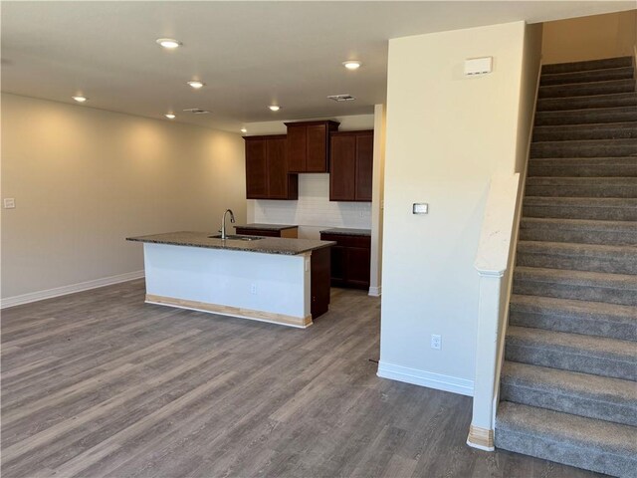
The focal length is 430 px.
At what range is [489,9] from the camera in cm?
251

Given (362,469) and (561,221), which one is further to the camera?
(561,221)

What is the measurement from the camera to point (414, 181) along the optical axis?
10.3ft

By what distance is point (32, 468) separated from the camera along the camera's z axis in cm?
228

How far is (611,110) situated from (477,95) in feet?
8.85

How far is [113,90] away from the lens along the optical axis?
189 inches

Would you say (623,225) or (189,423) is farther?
(623,225)

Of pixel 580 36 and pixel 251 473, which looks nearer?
pixel 251 473

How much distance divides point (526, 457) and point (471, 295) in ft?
3.43

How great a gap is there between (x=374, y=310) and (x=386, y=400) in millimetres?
2228

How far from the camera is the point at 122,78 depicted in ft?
13.9

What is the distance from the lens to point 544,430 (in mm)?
2391

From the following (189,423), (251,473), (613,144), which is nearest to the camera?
(251,473)

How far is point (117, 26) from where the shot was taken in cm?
283

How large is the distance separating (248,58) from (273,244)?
1964 mm

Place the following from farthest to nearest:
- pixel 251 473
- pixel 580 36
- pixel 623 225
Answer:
1. pixel 580 36
2. pixel 623 225
3. pixel 251 473

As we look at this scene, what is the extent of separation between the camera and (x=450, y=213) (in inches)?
120

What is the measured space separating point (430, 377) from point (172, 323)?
2854 mm

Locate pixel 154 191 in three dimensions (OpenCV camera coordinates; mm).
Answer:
(-2704, -781, 7055)

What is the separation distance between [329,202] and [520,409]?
182 inches

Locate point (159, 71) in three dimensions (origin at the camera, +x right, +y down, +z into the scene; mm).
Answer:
(-1467, -1550, 3947)

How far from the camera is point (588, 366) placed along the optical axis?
2670 mm

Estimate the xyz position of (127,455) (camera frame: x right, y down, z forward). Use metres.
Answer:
(-1.07, 1.21, 2.39)
